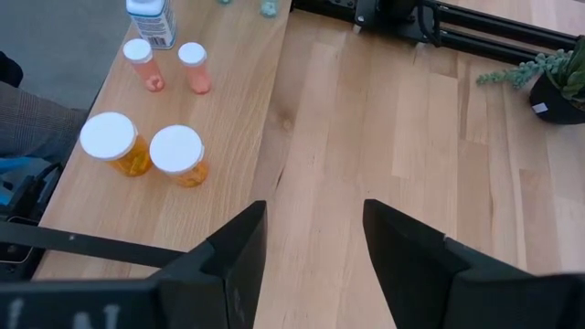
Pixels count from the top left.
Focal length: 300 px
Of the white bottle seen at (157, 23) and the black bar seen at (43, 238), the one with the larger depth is the white bottle.
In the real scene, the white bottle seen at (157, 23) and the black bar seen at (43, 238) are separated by ten inches, point to point.
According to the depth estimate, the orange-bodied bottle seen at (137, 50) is twelve inches from the camera.
